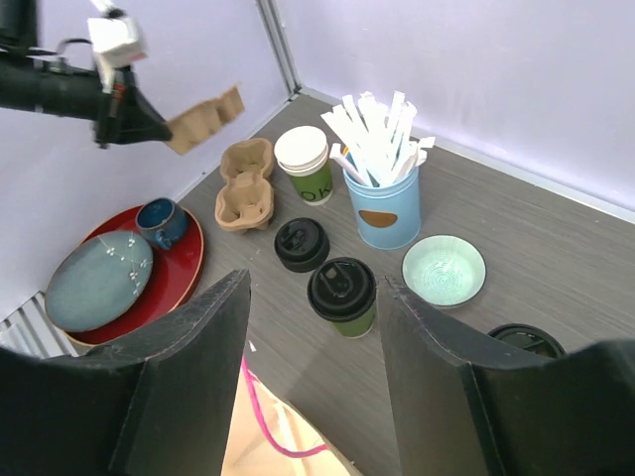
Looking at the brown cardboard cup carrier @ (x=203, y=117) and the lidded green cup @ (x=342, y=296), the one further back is the brown cardboard cup carrier.
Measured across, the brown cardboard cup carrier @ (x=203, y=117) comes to 0.050 m.
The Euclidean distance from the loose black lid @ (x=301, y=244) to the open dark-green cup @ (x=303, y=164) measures 0.129 m.
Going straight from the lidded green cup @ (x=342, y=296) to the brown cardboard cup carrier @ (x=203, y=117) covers 0.337 m.
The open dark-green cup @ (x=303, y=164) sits 0.621 m from the camera.
